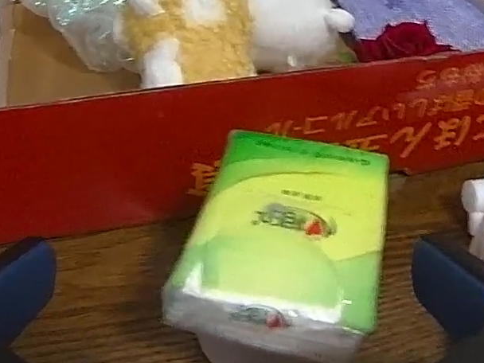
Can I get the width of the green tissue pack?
about 49 millimeters
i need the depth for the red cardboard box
about 204 millimeters
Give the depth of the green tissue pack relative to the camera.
about 141 millimeters
